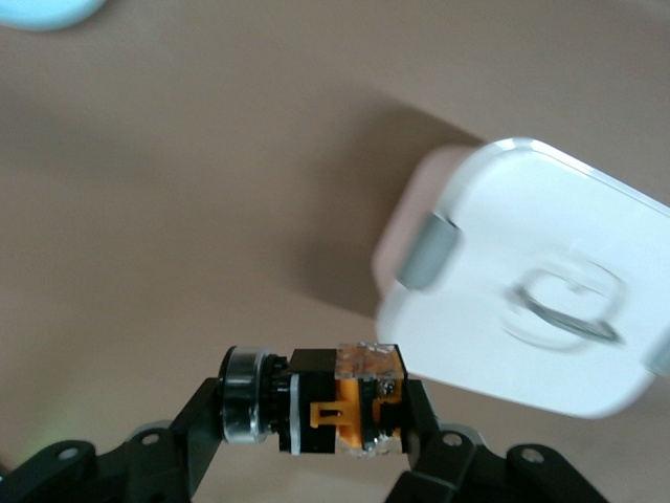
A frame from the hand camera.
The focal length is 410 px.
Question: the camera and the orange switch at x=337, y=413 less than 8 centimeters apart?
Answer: No.

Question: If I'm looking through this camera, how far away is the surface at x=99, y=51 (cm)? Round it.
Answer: It's roughly 38 centimeters from the lens.

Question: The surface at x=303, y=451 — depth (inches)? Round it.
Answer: About 5 inches from the camera.

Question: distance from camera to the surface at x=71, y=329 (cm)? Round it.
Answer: I'd estimate 48 centimeters.

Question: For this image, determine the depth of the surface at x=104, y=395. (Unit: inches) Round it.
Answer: I'd say 21 inches.

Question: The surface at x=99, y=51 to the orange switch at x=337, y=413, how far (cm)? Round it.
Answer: Straight line: 41 centimeters.

